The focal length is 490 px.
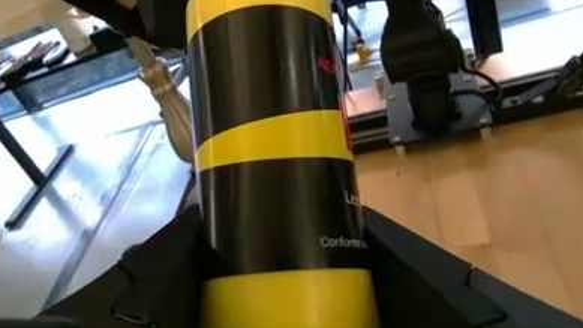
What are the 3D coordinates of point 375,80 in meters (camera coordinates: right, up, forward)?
(0.136, 0.139, 0.817)

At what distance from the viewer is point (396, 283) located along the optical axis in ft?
0.271

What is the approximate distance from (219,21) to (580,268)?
48.0 centimetres

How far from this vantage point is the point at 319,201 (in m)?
0.088

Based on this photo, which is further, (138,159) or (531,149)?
(138,159)

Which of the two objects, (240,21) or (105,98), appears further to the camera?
(105,98)

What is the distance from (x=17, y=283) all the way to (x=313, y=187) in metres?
2.556

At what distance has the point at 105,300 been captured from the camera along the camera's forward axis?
62 millimetres

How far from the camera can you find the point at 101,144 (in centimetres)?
309.9

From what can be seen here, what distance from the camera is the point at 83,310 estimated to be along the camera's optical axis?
58mm

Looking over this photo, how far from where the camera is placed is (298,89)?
0.093 m

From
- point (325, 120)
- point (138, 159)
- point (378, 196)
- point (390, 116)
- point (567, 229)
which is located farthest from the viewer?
point (138, 159)

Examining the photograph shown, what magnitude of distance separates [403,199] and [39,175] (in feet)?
9.428

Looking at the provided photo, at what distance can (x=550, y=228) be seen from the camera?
516 mm

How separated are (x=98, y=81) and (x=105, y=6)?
149.91 inches

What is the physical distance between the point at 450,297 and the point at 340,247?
0.075 feet

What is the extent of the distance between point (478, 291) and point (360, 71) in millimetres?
2363

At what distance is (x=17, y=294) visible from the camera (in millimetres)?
2140

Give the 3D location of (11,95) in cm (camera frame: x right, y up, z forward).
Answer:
(-227.5, 55.8, 366.8)

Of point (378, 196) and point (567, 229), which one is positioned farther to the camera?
point (378, 196)

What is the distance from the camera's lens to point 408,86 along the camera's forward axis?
651 mm

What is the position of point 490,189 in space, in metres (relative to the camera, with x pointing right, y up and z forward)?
(0.223, -0.028, 0.581)

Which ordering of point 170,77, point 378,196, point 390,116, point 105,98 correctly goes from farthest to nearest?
point 105,98
point 390,116
point 378,196
point 170,77
